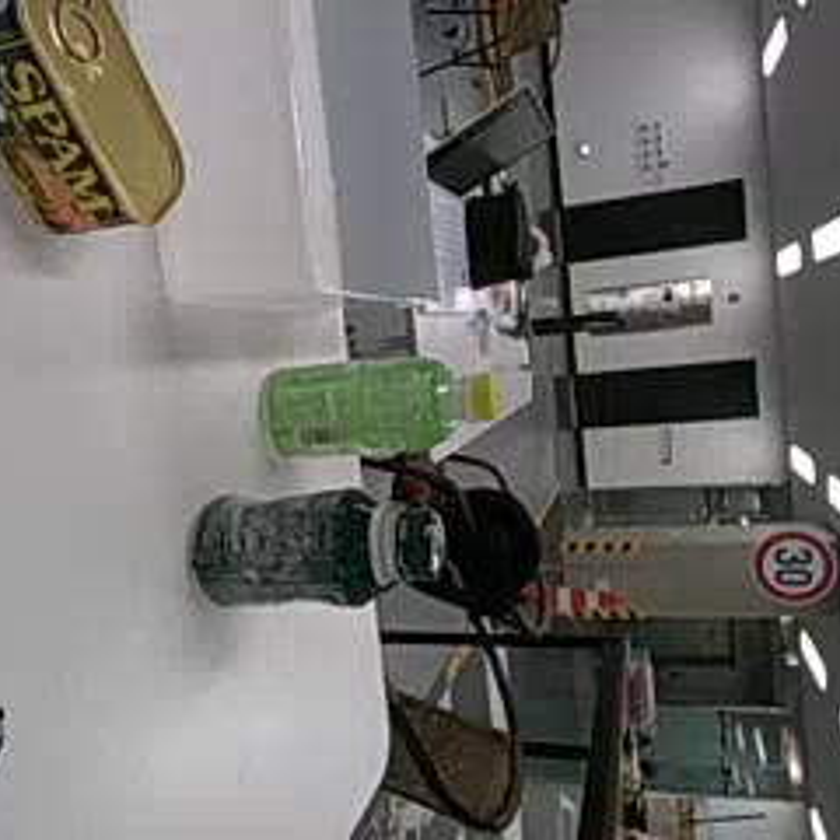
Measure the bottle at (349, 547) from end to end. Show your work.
Actual size ~ 13.9 cm
Edges: (190, 547), (442, 547)
Apparent size = 442 - 190 = 252 px
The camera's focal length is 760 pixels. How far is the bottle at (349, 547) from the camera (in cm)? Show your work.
Distance from the camera = focal length * actual size / apparent size = 760 * 13.9 / 252 = 41.9 cm
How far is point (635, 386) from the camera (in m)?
8.049
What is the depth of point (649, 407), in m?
8.032
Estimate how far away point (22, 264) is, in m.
0.318
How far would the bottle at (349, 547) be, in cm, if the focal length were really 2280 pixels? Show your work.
Distance from the camera = focal length * actual size / apparent size = 2280 * 13.9 / 252 = 125.8 cm
